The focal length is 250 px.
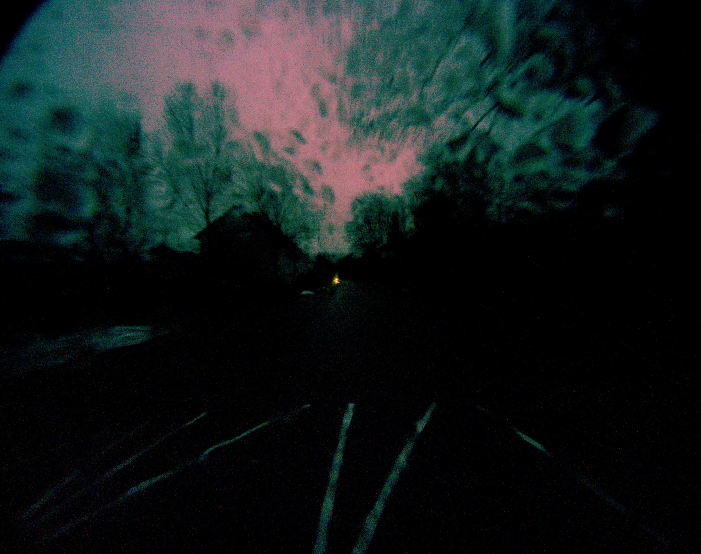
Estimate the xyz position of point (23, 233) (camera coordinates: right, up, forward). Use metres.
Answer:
(-23.76, 3.31, 17.81)

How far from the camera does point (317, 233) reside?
21613 mm

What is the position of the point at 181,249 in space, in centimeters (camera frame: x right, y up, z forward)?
(-1442, 260, 2085)

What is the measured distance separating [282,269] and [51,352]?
2452 centimetres

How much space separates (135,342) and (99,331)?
10.6 ft

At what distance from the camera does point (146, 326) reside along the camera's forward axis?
922 centimetres

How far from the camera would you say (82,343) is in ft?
21.5

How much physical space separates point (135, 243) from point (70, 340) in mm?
17986

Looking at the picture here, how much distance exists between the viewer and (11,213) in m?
19.0

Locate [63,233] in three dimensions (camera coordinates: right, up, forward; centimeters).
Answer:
(-2494, 401, 2131)

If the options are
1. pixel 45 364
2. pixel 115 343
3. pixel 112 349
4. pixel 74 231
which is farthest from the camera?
pixel 74 231

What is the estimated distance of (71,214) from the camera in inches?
747

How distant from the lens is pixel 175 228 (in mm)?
23499

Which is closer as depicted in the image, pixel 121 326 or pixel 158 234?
pixel 121 326

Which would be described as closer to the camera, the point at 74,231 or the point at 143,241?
the point at 143,241

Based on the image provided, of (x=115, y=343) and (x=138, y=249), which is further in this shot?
(x=138, y=249)

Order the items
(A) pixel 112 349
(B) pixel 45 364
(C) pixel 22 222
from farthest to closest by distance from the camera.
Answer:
(C) pixel 22 222 → (A) pixel 112 349 → (B) pixel 45 364

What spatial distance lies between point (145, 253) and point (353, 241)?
41.5m

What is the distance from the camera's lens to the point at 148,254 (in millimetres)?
20019

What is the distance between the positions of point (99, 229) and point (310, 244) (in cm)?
1832

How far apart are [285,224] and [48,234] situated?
63.6 feet

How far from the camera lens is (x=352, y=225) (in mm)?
67494

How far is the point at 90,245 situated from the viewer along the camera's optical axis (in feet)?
68.8
